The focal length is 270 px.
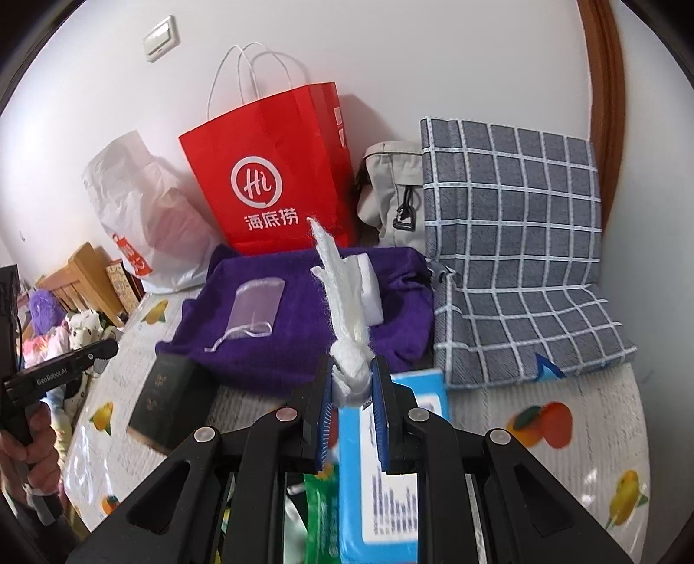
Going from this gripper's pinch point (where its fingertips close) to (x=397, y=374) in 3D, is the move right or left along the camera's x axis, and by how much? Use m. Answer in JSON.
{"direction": "right", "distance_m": 0.036}

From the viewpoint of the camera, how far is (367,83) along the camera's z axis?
32.5 cm

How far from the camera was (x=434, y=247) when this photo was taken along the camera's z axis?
0.956ft

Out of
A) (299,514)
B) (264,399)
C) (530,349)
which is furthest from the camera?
(264,399)

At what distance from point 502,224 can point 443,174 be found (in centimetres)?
9.3

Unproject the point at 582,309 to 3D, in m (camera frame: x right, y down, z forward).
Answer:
(0.295, 0.018, 0.248)

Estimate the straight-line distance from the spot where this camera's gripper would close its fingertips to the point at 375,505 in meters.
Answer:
0.11

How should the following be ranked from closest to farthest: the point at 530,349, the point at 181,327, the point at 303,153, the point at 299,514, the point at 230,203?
the point at 299,514, the point at 530,349, the point at 303,153, the point at 181,327, the point at 230,203

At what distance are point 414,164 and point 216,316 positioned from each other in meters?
0.36

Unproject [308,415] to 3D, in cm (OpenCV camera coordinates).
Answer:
(-1.3, 3.6, 7.5)

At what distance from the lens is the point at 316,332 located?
32.9cm

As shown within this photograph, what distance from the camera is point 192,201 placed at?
0.50 meters

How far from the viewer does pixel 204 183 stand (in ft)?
1.17

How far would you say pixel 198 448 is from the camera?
0.05 metres

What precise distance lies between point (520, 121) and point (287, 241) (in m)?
0.46

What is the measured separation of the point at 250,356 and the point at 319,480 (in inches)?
7.26

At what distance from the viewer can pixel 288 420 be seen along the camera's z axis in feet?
0.23

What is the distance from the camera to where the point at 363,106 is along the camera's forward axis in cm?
35.6

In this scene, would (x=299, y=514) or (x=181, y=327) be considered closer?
(x=299, y=514)

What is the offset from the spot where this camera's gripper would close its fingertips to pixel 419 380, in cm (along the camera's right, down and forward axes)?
(5.3, 3.3, 7.7)

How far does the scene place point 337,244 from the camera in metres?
0.41

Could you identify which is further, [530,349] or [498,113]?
[498,113]

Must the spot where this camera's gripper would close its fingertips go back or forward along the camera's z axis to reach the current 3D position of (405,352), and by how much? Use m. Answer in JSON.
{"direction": "forward", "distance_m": 0.123}

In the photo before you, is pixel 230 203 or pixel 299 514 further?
pixel 230 203

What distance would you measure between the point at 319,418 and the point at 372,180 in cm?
33.7

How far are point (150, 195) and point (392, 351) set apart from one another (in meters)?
0.43

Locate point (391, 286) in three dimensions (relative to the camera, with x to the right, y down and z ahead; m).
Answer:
(0.048, -0.010, 0.324)
